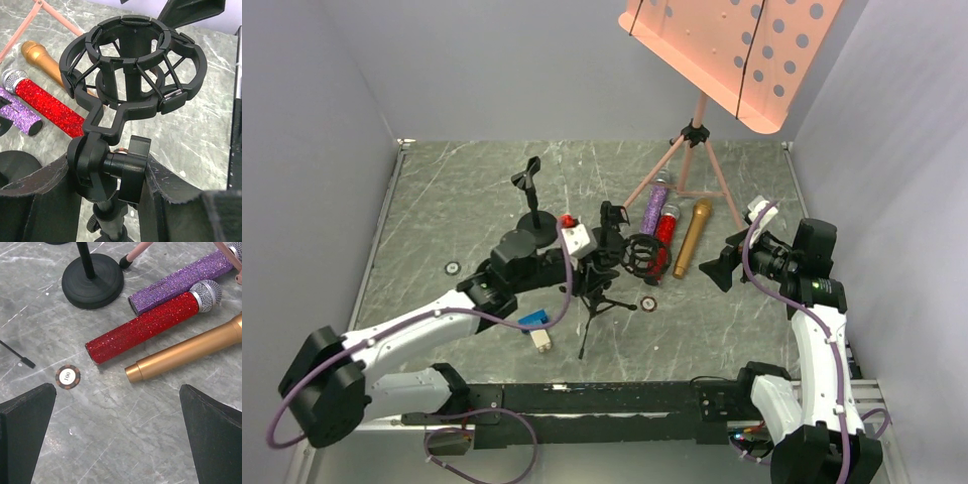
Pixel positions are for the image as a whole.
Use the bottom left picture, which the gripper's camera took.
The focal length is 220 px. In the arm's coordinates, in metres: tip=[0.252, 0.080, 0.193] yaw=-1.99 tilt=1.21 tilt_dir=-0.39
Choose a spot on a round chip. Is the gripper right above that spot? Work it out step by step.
Round chip: at (68, 376)
Going straight down, the gripper lands at: (130, 416)
Error right in the picture ≈ -0.099 m
Error up in the picture ≈ 0.063 m
Picture right, in the arm's axes = (cos(yaw), sin(yaw)) = (cos(-1.99), sin(-1.99)) = (-0.407, -0.913)
Picture up, in the arm's axes = (-sin(yaw), cos(yaw)) = (0.913, -0.407)
Move = error right × picture right + error up × picture up = -0.099 × (-0.407, -0.913) + 0.063 × (0.913, -0.407) = (0.098, 0.065) m
New position = tip + move = (0.252, 0.080) + (0.098, 0.065) = (0.350, 0.145) m
Length of the move = √(0.098² + 0.065²) = 0.118 m
Lined up (within 0.02 m)? 0.118 ≥ 0.02, so no
